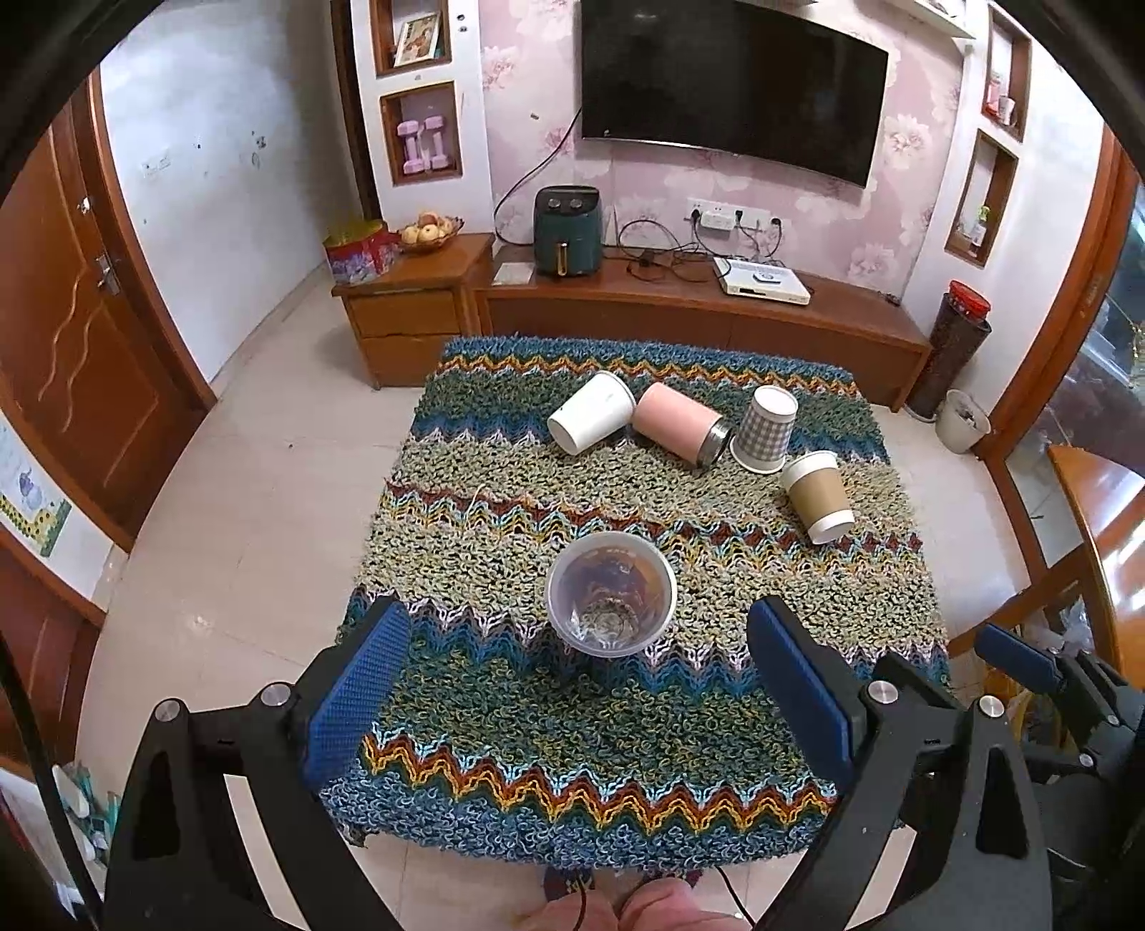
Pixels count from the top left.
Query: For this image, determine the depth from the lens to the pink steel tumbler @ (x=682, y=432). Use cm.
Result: 47.2
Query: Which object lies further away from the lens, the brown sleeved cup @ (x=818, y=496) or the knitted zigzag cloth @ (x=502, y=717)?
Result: brown sleeved cup
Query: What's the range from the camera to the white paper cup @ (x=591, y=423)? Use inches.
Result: 19.0
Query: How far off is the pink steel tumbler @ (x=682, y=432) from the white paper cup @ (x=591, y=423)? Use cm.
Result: 10.1
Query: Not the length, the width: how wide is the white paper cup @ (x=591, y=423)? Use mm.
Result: 63
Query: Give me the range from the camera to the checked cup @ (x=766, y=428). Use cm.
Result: 45.4
